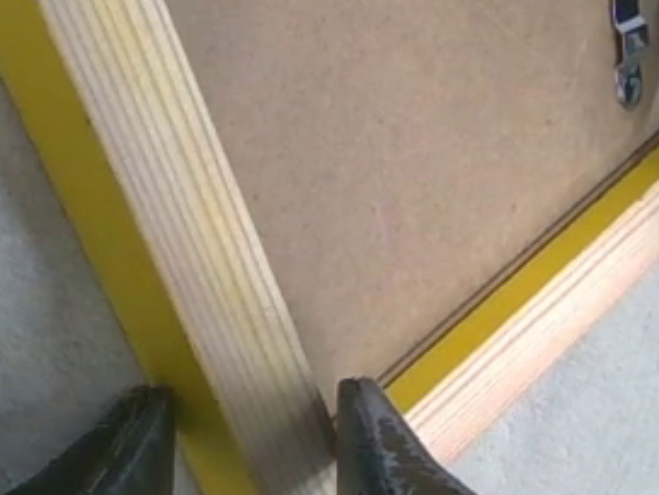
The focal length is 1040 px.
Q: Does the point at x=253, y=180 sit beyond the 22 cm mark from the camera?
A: no
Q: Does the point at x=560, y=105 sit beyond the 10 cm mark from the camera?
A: yes
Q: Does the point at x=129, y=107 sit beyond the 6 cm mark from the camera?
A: yes
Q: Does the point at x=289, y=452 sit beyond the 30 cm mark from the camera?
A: no
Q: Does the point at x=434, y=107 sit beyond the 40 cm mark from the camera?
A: no
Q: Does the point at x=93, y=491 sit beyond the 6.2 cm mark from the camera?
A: yes
